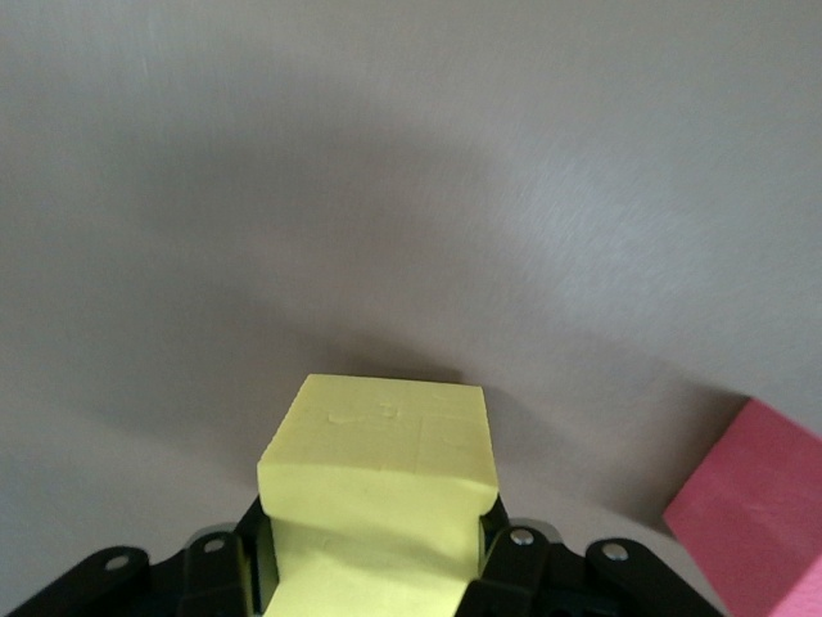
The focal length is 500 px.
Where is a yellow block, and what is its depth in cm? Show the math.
Pixel: (378, 474)
Edge pixels: (261, 496), (495, 496)
Span in pixels = 495 - 261 = 234 px
Real span: about 6.1 cm
Distance = focal length * real span / span in pixels = 500 * 6.1 / 234 = 13.0 cm
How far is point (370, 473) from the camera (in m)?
0.126
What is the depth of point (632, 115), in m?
0.167
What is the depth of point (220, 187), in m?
0.176
